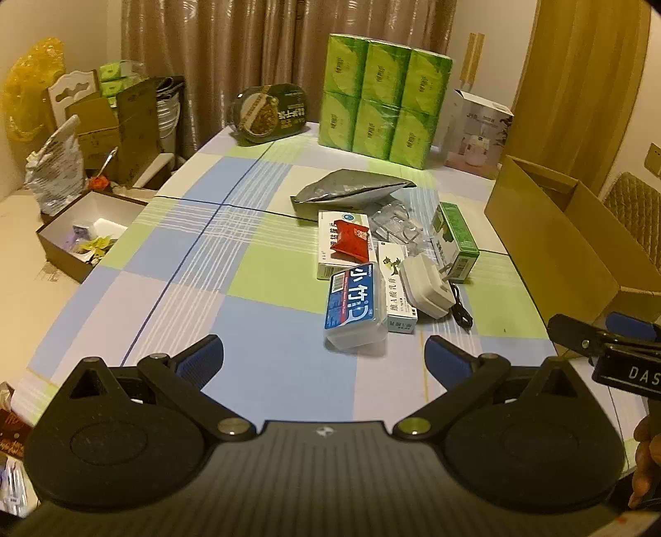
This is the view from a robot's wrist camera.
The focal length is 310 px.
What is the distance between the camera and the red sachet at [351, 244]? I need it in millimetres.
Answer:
Its depth is about 358 millimetres.
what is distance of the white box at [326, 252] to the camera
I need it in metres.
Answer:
0.364 metres.
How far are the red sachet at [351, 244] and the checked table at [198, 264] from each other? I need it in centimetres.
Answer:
Straight line: 18.6 centimetres.
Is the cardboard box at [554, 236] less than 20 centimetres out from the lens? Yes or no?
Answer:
no
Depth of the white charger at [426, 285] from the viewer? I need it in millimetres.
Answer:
Around 306 millimetres.
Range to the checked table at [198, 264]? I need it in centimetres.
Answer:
About 35.7 centimetres.
